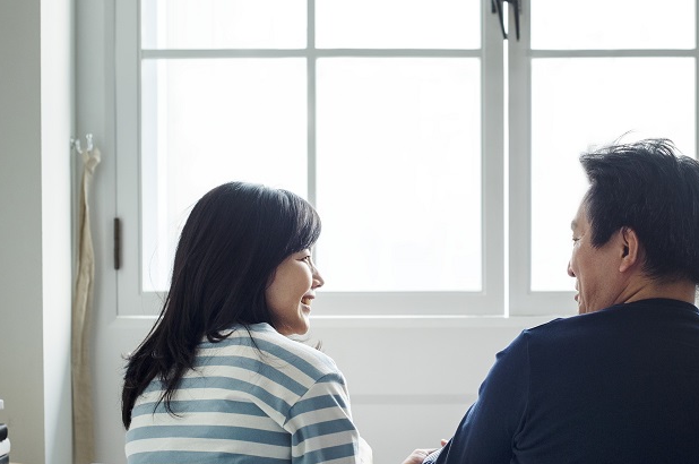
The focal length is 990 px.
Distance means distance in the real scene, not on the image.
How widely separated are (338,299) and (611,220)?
1295mm

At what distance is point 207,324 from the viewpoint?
62.3 inches

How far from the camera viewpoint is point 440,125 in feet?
8.92

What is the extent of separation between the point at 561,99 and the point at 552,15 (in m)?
0.23

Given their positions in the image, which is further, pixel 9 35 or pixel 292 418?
pixel 9 35

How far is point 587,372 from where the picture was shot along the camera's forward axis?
4.23 ft

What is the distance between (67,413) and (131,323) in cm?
28

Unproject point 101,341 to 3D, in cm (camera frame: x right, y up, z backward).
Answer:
(-66, -29, -268)

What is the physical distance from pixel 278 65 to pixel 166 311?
1247 millimetres

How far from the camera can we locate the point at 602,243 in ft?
4.88

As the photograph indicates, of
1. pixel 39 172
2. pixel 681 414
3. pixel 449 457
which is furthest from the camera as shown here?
pixel 39 172

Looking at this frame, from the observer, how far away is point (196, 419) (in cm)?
148

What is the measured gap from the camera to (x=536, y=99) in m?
2.71

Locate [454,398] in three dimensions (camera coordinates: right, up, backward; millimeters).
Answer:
(276, -440, -2591)

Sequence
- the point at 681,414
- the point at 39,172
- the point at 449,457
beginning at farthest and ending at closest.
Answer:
1. the point at 39,172
2. the point at 449,457
3. the point at 681,414

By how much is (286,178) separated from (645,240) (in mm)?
1424

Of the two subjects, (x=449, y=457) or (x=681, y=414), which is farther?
(x=449, y=457)

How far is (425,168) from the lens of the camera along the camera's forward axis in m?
2.72

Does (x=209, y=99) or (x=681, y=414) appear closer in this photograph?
(x=681, y=414)

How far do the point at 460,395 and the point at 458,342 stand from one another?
5.5 inches

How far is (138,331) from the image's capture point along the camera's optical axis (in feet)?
8.74

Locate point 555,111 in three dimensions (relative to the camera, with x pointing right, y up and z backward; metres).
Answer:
(0.56, 0.33, -2.71)

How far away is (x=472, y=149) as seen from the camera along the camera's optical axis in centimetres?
271
